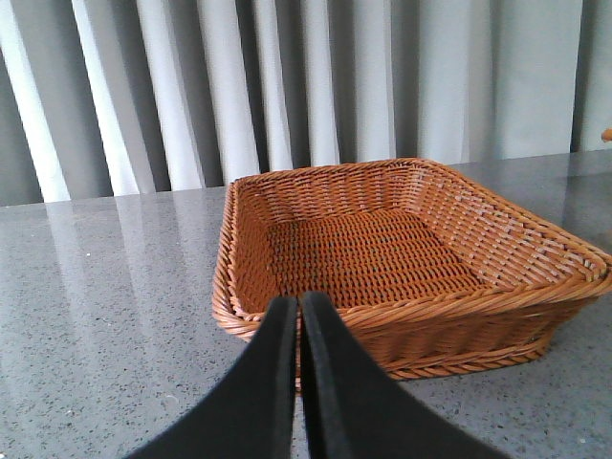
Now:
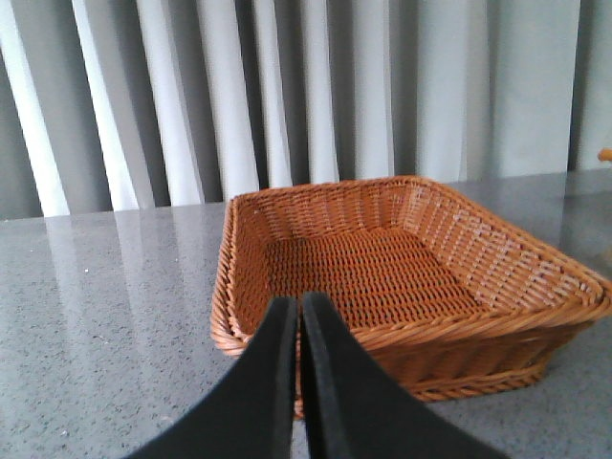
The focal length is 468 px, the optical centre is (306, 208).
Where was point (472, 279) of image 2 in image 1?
[475, 258]
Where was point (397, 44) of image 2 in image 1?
[398, 24]
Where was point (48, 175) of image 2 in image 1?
[48, 161]
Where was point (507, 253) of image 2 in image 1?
[510, 232]
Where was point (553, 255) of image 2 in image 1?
[556, 233]
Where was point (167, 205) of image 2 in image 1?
[168, 189]
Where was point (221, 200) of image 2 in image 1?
[221, 184]
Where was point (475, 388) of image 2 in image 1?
[478, 364]
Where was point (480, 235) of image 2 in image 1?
[482, 215]
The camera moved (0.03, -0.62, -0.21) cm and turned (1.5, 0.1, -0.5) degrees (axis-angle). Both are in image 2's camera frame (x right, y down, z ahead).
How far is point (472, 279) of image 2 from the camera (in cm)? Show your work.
Same point in image 1: (475, 258)
Lens distortion: small
With the camera's turn undone = (475, 258) rotated by (-1.5, -0.1, 0.5) degrees = (474, 272)
Parallax in y = 272 - 279 = -7 px, too small to triangulate
Depth ≈ 40.5 cm
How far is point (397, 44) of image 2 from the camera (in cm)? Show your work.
Same point in image 1: (398, 24)
Lens distortion: small
With the camera's turn undone = (398, 24) rotated by (-1.5, -0.1, 0.5) degrees = (398, 39)
Parallax in y = 39 - 44 = -5 px, too small to triangulate
Depth ≈ 71.8 cm
